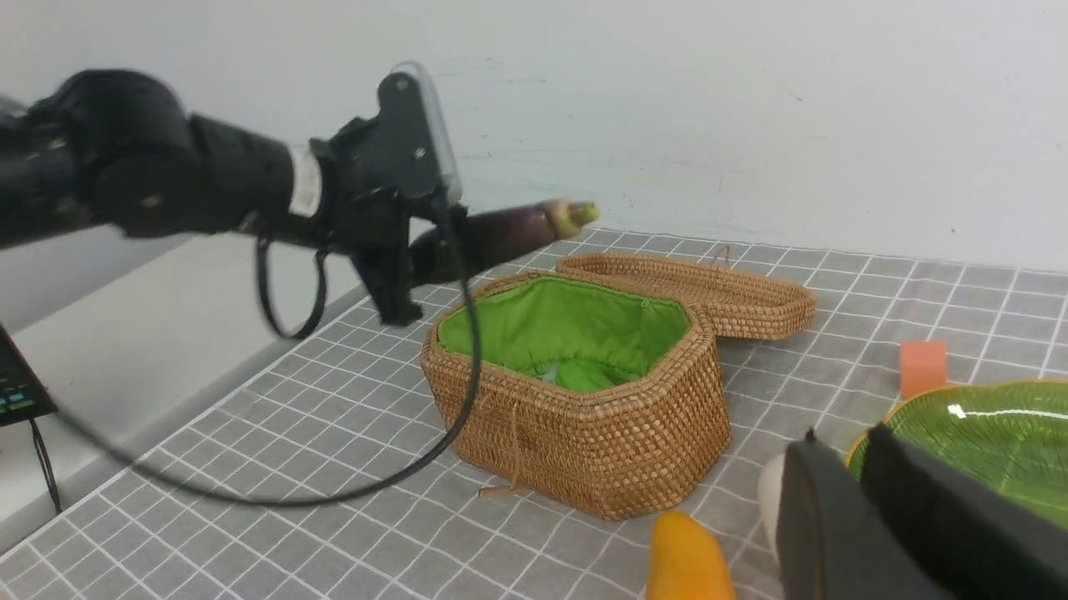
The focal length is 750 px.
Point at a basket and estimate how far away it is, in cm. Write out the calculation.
Pixel: (613, 447)
Edge pixels: (480, 380), (727, 412)
Size in the image = √((727 - 480)² + (412 - 380)²) = 249 px
Physical size ≈ 20.6 cm
Depth = focal length · physical size / size in the image = 750 · 20.6 / 249 = 62.0 cm
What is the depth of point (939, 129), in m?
0.76
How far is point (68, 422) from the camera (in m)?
0.99
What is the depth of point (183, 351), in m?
1.12
